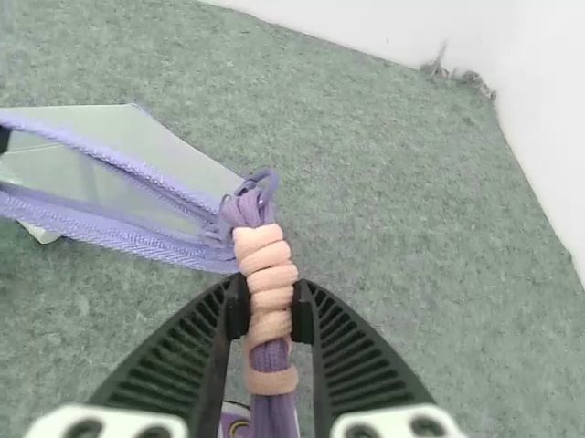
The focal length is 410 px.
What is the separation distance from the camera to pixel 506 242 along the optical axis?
0.465 meters

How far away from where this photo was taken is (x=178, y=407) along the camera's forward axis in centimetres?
8.0

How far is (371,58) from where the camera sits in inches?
22.73

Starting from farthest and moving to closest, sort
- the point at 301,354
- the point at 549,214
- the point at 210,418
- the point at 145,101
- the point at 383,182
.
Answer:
the point at 549,214 → the point at 383,182 → the point at 145,101 → the point at 301,354 → the point at 210,418

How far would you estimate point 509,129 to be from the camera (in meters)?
0.604

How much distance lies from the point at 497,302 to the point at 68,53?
46.4 cm

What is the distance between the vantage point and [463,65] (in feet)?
2.060

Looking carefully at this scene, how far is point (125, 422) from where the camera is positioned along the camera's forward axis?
71 mm

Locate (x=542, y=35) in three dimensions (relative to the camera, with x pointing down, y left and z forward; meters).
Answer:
(-0.252, -0.328, 0.562)

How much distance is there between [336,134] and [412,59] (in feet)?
0.793

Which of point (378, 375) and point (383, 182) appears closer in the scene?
point (378, 375)

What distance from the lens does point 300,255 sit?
0.347 metres

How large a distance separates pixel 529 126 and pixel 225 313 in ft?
1.935

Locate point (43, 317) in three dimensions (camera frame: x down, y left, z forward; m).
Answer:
(0.059, 0.156, 0.249)

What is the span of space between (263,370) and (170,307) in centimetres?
17.8

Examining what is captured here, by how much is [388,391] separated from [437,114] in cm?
53.5

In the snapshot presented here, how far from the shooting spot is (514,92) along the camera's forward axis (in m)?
0.607

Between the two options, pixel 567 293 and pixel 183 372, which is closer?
pixel 183 372

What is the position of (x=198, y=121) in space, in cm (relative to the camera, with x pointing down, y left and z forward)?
(-9.2, 9.6, 38.7)

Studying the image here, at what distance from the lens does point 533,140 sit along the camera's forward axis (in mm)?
563

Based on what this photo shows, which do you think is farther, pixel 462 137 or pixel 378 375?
pixel 462 137

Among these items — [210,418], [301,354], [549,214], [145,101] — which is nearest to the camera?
[210,418]

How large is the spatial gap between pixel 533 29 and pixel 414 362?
1.648 ft
